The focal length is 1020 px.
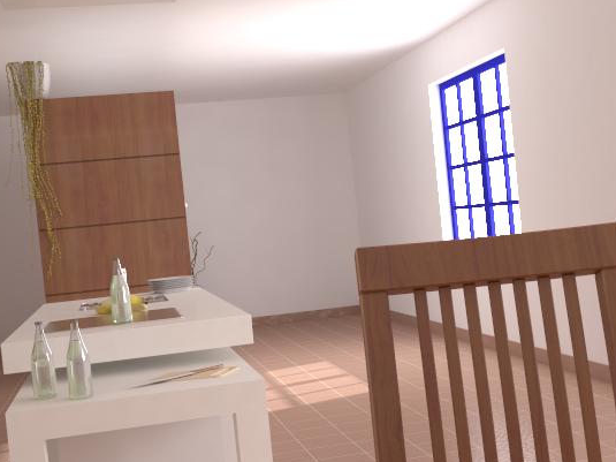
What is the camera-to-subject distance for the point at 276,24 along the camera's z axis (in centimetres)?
723

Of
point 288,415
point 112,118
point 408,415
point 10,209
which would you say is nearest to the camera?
point 408,415

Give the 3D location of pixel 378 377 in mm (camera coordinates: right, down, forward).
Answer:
(83, 173, 1208)

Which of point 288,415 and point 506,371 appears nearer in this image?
point 506,371

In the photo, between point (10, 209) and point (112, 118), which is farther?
point (10, 209)

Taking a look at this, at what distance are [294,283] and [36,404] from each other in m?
8.42

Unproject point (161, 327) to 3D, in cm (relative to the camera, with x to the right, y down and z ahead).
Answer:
(-49, 33, 346)

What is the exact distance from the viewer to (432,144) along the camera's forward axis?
8639mm

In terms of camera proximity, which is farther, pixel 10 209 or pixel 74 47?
pixel 10 209

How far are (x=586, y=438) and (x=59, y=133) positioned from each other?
5.53m

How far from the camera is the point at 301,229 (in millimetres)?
11422

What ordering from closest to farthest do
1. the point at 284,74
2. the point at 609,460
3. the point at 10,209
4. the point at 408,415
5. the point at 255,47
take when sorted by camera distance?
the point at 609,460
the point at 408,415
the point at 255,47
the point at 284,74
the point at 10,209

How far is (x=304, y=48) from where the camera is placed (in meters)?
8.35

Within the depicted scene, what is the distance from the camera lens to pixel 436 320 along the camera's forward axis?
8995 mm

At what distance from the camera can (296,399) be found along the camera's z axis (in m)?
6.37

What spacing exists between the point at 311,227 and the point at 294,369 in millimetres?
3912

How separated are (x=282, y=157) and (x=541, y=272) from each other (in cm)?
1021

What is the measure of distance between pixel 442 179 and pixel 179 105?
3.74 meters

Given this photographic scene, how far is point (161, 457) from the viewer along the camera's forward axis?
3.46m

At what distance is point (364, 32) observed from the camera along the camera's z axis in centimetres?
786

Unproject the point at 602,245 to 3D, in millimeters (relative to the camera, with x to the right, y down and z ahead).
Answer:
(361, 18, 1236)

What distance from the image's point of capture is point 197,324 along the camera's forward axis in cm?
349

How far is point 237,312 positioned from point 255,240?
7678 mm
